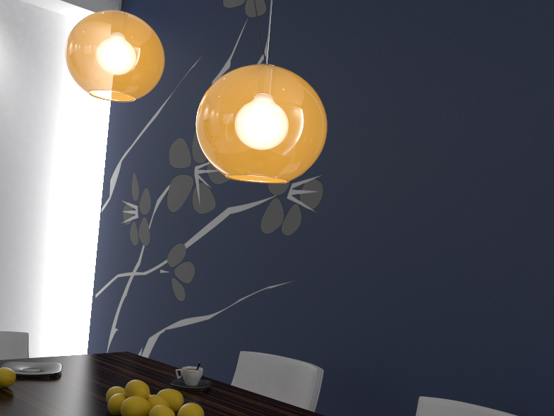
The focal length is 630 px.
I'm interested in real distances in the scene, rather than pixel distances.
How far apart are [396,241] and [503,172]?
0.63 m

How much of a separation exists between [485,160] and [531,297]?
646 mm

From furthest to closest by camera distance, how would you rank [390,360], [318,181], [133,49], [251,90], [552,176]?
[318,181] → [390,360] → [552,176] → [133,49] → [251,90]

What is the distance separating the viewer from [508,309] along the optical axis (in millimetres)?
2731

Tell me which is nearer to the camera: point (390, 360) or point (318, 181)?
point (390, 360)

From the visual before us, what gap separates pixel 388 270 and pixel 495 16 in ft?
4.29

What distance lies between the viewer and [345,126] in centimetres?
349

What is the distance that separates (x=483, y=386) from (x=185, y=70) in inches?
120

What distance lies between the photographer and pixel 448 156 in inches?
119

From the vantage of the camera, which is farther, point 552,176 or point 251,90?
point 552,176

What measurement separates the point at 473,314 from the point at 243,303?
155 centimetres

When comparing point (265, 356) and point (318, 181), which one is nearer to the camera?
point (265, 356)

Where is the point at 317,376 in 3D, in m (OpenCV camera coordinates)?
(0.19, 0.78, 2.92)

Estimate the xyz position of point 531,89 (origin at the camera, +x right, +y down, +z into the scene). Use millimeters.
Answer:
(1113, -518, 2760)

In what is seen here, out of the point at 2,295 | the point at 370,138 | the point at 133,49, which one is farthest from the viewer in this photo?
the point at 2,295

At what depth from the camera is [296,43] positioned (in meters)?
3.82

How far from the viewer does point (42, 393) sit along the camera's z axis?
2138mm

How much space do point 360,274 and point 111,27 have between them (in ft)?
5.96

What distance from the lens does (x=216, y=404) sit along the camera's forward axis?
219 centimetres

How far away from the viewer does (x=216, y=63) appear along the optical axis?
4369mm

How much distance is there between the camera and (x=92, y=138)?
18.3 feet

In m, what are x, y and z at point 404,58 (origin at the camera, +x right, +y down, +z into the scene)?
(0.66, -0.77, 3.25)

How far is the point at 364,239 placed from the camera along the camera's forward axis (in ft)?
10.9
